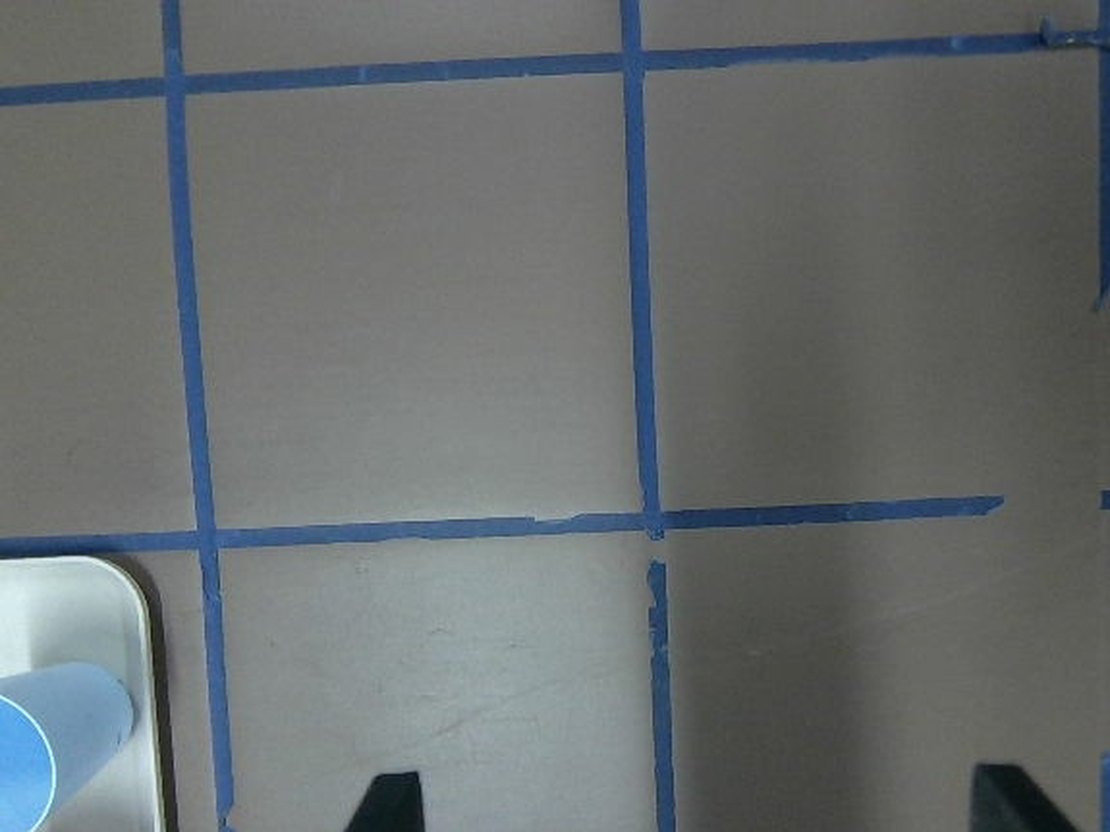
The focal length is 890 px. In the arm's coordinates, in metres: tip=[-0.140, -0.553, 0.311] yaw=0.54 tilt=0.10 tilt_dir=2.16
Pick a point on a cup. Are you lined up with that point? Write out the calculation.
Cup: at (66, 715)
Spot straight below the gripper: (655, 563)
Gap right in the image ≈ -0.284 m
Gap up in the image ≈ -0.059 m
Image right, in the arm's axes = (cos(yaw), sin(yaw)) = (cos(0.54), sin(0.54)) = (0.858, 0.514)
Image up, in the arm's axes = (-sin(yaw), cos(yaw)) = (-0.514, 0.858)
Move = gap right · image right + gap up · image up = -0.284 · (0.858, 0.514) + (-0.059) · (-0.514, 0.858) = (-0.213, -0.197) m
Target = tip + move = (-0.140, -0.553) + (-0.213, -0.197) = (-0.353, -0.750) m
Length of the move = √((-0.213)² + (-0.197)²) = 0.290 m
Lined up (within 0.02 m)? 0.290 ≥ 0.02, so no
